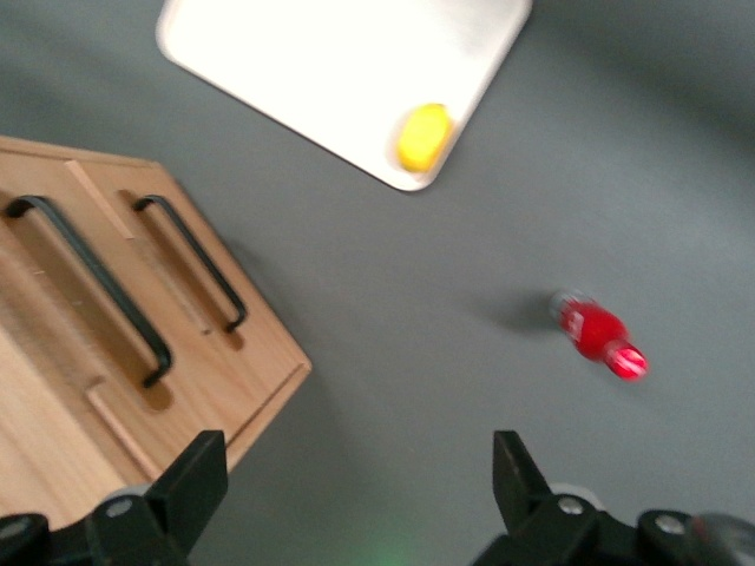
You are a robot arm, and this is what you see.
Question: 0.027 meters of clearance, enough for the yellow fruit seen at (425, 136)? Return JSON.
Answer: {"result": false}

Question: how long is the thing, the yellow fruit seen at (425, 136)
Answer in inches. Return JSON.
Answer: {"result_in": 3}

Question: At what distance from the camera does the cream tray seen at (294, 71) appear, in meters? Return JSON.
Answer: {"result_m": 0.56}

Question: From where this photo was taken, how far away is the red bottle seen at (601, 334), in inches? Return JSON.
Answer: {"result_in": 17}

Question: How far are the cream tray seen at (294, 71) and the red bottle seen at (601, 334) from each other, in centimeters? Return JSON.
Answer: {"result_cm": 46}

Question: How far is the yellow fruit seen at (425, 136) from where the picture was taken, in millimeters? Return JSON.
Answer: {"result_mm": 510}

